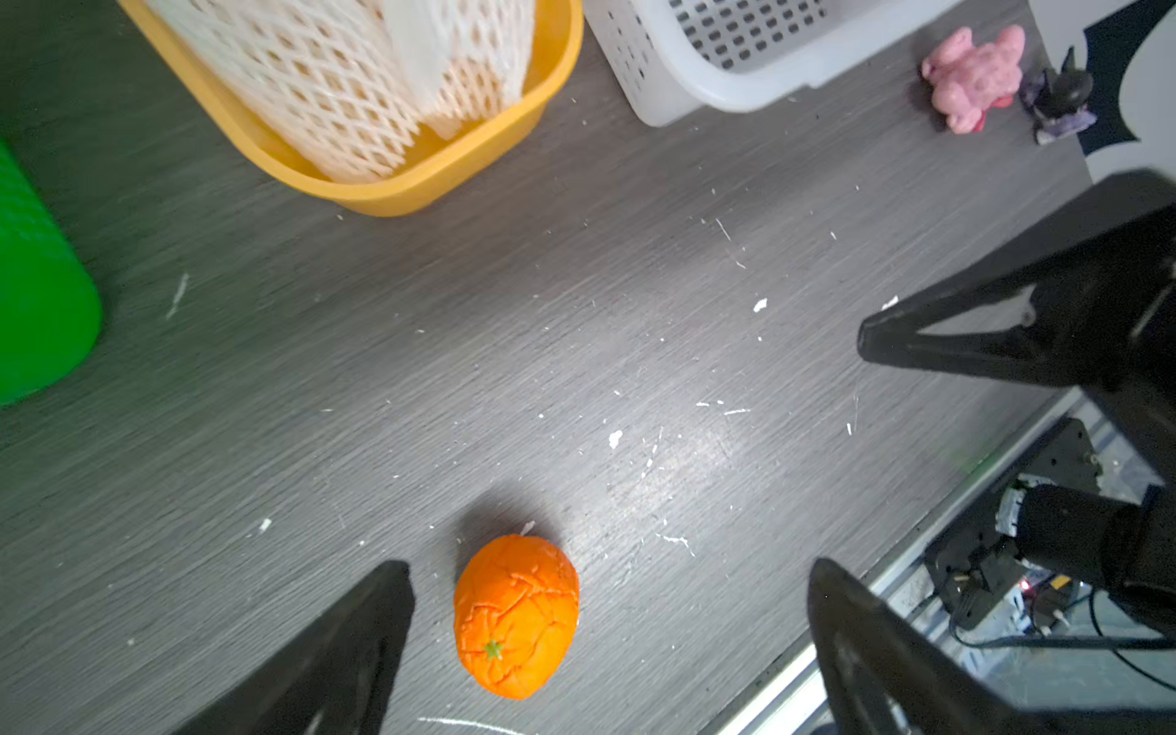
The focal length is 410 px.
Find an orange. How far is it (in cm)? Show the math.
Pixel: (516, 598)
Endpoints: (455, 615), (577, 619)
Size in the image = sqrt((577 - 455)^2 + (619 - 615)^2) = 122 px
True size: about 5.8 cm
Distance = focal length * true size / size in the image = 410 * 5.8 / 122 = 19.5 cm
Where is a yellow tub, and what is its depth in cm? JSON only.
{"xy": [443, 162], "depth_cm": 17.5}
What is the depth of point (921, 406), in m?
0.33
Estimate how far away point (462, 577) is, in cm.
20.8
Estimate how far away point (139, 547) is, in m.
0.20
